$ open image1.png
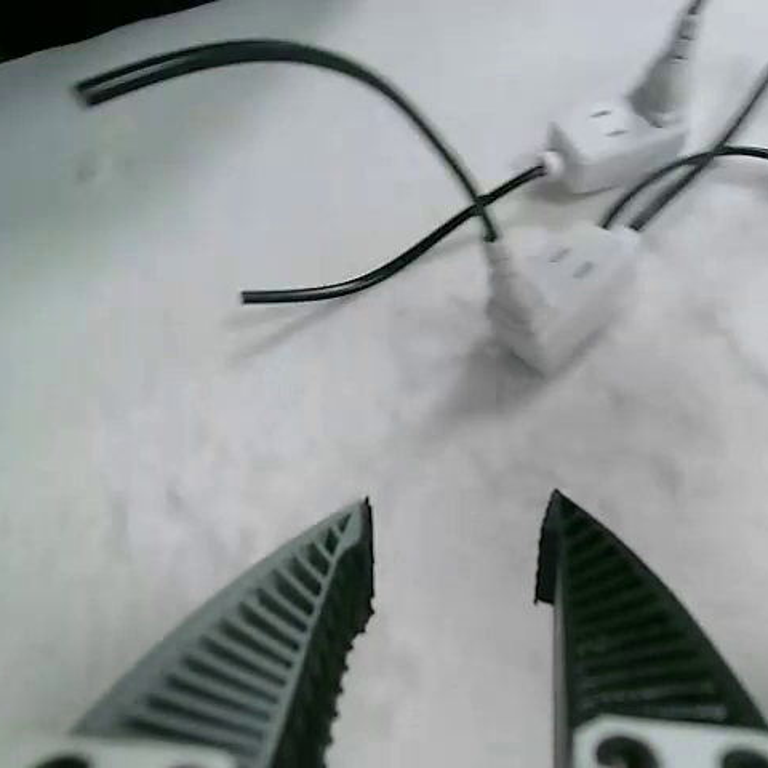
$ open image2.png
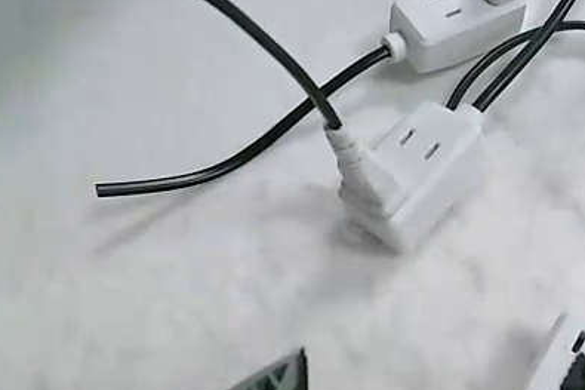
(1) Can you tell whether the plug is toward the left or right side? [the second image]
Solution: right
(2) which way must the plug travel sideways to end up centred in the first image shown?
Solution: left
